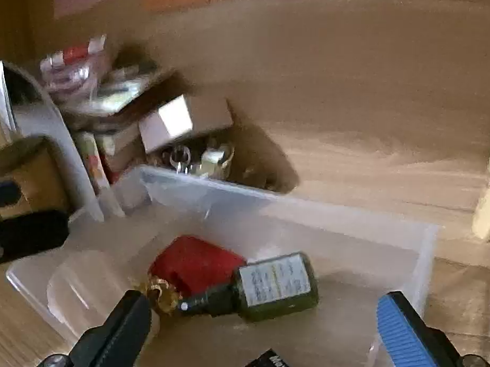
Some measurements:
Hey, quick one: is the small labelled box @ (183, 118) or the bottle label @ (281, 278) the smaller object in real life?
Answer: The bottle label
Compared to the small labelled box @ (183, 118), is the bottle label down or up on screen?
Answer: Down
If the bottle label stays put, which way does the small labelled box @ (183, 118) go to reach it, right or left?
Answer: Right
